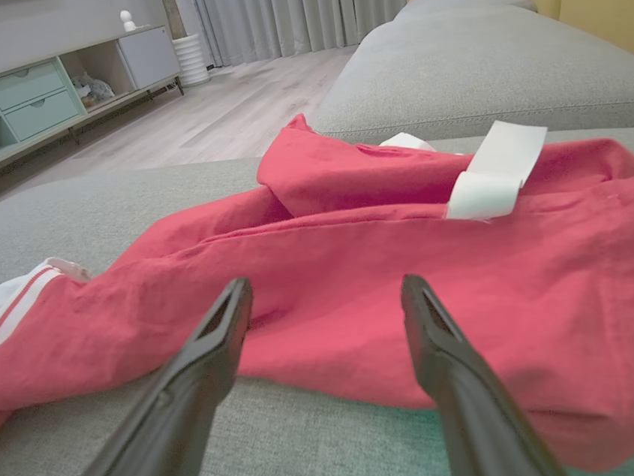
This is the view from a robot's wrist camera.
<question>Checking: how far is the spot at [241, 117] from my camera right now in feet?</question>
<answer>Around 6.9 feet.</answer>
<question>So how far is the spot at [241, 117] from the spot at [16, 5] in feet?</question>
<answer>About 4.9 feet.</answer>
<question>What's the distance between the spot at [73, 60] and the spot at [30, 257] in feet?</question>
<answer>Roughly 9.1 feet.</answer>
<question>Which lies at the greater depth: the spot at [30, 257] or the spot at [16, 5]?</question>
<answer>The spot at [16, 5] is deeper.</answer>
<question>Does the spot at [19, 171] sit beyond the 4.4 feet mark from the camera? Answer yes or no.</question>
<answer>yes</answer>
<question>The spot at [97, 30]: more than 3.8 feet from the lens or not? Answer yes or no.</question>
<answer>yes</answer>
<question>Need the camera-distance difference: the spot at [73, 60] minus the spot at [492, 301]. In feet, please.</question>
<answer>Roughly 7.5 feet farther from the camera.</answer>
